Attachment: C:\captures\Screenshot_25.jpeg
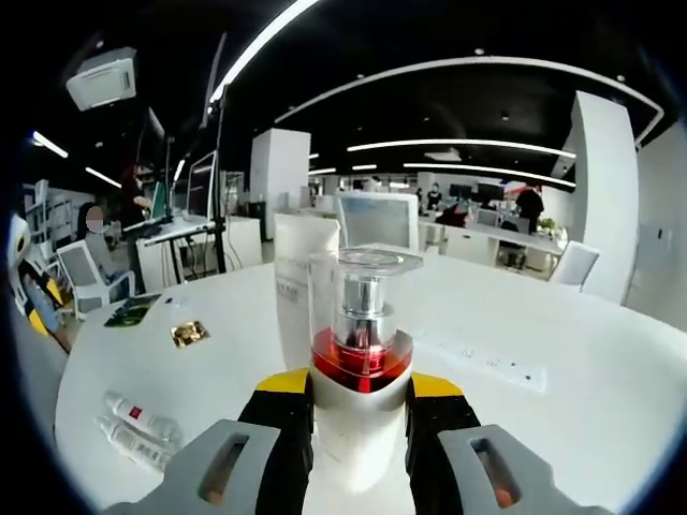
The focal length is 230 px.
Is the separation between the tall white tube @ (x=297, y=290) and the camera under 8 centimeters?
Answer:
No
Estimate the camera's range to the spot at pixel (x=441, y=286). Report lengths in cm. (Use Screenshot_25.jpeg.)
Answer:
54.6 centimeters
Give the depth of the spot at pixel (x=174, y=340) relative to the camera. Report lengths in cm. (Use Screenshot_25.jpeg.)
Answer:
25.8 centimeters
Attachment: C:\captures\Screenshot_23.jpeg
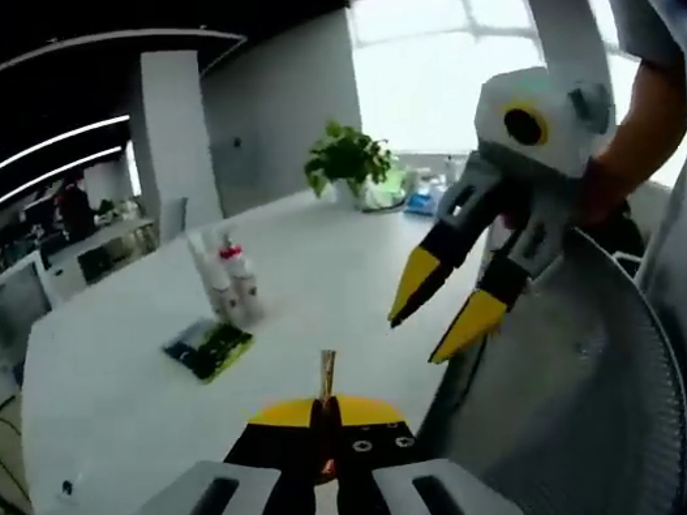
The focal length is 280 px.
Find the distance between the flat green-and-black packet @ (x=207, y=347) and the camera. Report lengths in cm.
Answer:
39.6 centimeters
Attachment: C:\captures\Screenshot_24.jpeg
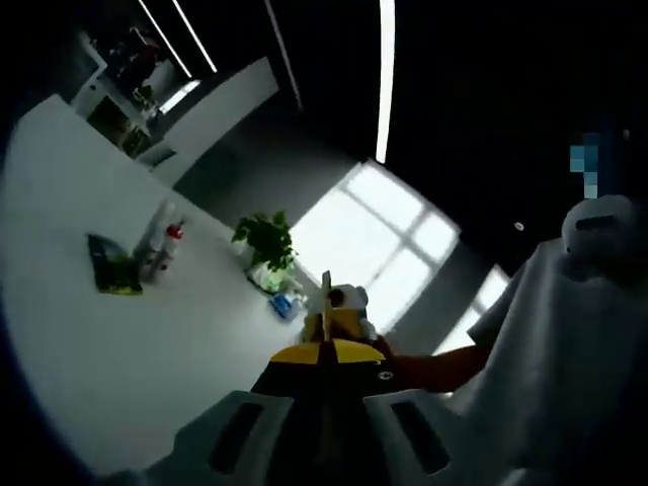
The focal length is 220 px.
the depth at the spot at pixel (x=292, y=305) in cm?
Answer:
102.5 centimeters
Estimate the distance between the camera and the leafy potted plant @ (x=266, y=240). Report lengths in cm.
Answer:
119.6 centimeters
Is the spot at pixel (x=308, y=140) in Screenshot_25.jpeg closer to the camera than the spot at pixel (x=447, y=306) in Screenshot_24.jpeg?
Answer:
No
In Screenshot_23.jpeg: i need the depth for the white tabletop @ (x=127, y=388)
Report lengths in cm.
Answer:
30.6 centimeters
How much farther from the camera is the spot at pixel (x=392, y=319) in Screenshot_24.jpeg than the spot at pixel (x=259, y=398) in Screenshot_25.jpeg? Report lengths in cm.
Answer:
229.4 centimeters
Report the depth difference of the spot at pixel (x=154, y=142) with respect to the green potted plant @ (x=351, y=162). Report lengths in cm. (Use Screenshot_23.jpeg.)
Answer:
101.6 centimeters
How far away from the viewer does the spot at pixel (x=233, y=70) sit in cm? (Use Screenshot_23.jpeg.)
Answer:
283.5 centimeters
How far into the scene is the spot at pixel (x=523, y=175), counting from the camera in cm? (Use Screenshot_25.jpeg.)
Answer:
416.0 centimeters
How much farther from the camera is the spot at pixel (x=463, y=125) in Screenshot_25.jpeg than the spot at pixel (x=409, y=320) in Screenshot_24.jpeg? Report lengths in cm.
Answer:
92.3 centimeters
